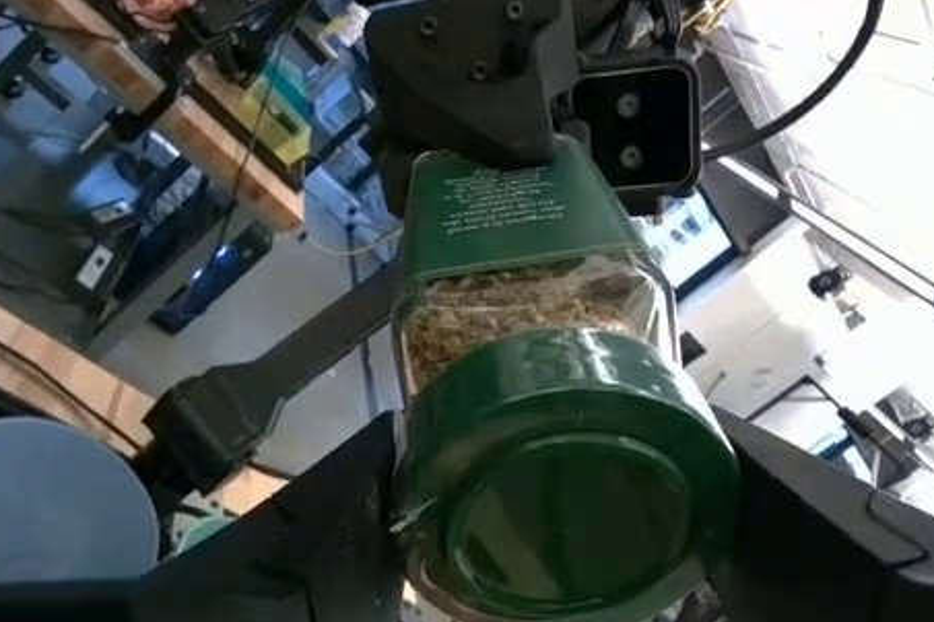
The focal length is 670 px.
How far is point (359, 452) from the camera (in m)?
0.088
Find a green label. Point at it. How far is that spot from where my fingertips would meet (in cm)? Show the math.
Where the fingertips would meet: at (564, 444), depth ≈ 10.9 cm
Green label: at (495, 219), depth ≈ 12.1 cm
Ahead = object depth - fingertip depth = 12.1 - 10.9 = 1.2 cm
Right of the fingertips ≈ -1.1 cm
Down from the fingertips ≈ -3.8 cm
Straight-line distance = √(ahead² + right² + down²) = √(1.2² + (-1.1)² + (-3.8)²) = 4.1 cm
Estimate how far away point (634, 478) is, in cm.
8.4
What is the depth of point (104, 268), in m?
2.014
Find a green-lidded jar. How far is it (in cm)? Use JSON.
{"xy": [570, 466], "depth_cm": 8.2}
